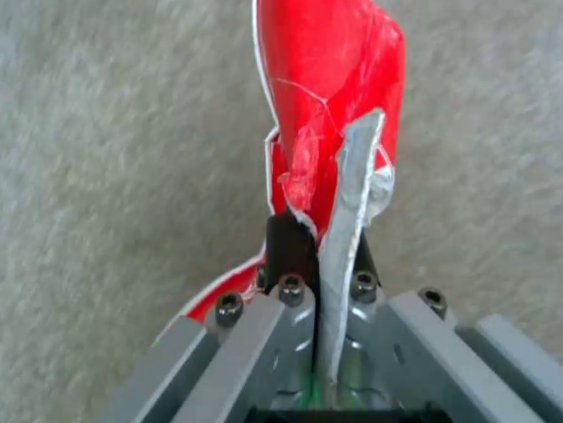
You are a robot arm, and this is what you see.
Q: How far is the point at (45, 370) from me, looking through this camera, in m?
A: 0.154
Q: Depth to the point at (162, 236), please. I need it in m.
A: 0.175
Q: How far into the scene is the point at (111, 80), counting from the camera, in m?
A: 0.191
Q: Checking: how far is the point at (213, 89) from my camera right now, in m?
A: 0.195
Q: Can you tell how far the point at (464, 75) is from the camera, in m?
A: 0.210
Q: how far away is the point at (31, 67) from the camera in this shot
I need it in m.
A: 0.188
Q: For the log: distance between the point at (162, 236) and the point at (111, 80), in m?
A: 0.083
